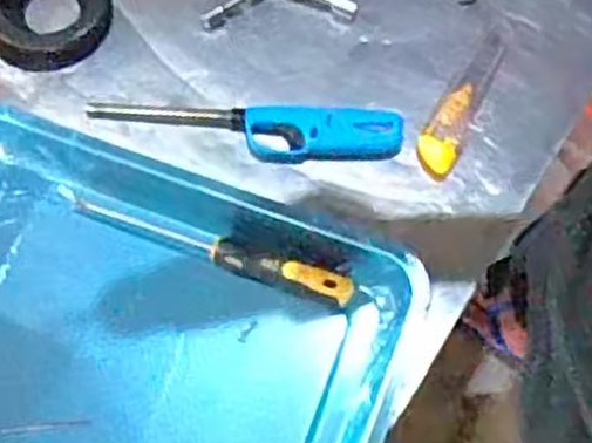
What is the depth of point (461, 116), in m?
0.746
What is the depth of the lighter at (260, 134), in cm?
73.6
